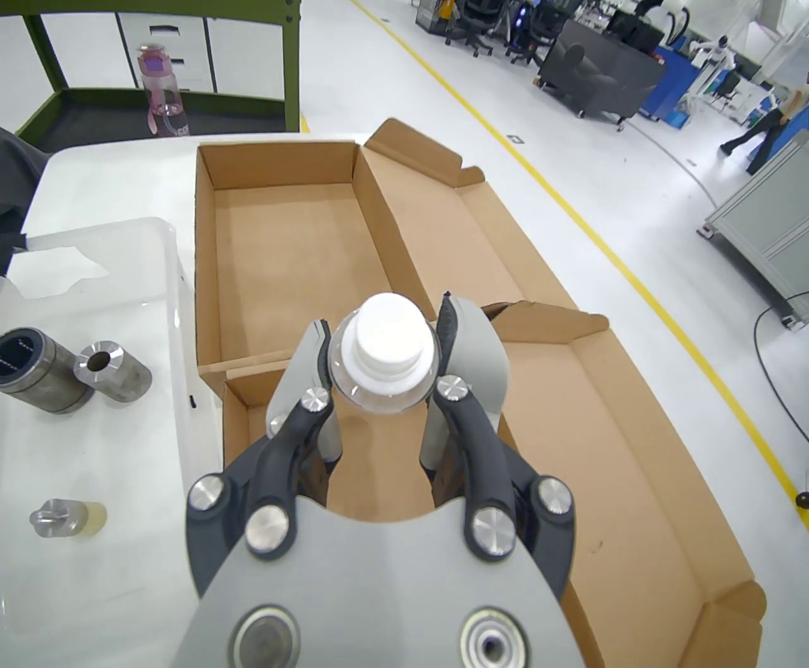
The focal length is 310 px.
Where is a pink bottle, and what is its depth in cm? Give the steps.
Position in the image: (165, 95)
Edge pixels: (146, 93), (178, 87)
Span in the image = √((178 − 146)² + (93 − 87)²) = 33 px
Physical span ≈ 7.4 cm
Distance from the camera = focal length × physical span ÷ span in the image = 310 × 7.4 ÷ 33 = 69.5 cm
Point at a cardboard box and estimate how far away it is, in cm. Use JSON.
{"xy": [587, 456], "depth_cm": 29.3}
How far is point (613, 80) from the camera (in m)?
2.562
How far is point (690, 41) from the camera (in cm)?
264.4
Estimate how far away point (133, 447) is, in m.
0.258
